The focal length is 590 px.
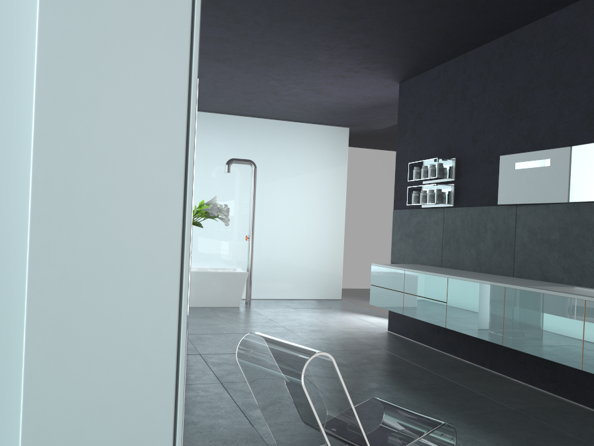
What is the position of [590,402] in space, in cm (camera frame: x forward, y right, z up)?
(521, 264, -161)

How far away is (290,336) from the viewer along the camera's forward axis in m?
8.14

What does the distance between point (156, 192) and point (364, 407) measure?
9.37 feet

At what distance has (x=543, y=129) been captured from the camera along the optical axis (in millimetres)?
5975

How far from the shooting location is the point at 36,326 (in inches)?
57.5

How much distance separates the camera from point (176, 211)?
1.57m

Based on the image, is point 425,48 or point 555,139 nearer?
point 555,139

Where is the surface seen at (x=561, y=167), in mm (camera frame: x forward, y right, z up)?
(5637, 2552, 533)

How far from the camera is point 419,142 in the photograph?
8.35m

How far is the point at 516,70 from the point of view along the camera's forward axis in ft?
21.1

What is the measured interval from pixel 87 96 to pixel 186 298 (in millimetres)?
575

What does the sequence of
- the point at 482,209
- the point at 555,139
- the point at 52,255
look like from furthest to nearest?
the point at 482,209
the point at 555,139
the point at 52,255

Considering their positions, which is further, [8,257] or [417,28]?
[417,28]

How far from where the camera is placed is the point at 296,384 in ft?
9.68

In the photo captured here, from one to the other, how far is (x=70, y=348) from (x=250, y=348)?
6.22ft

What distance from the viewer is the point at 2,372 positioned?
114cm

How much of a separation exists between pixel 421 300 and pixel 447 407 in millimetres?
1727

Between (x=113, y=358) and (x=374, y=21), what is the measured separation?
18.6 ft

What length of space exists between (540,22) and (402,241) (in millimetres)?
3593

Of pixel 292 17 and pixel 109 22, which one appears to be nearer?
pixel 109 22

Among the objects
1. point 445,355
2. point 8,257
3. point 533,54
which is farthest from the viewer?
point 445,355

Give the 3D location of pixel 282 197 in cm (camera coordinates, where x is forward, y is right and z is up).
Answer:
(1243, -31, 54)

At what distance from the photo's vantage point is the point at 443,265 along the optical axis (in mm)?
7547
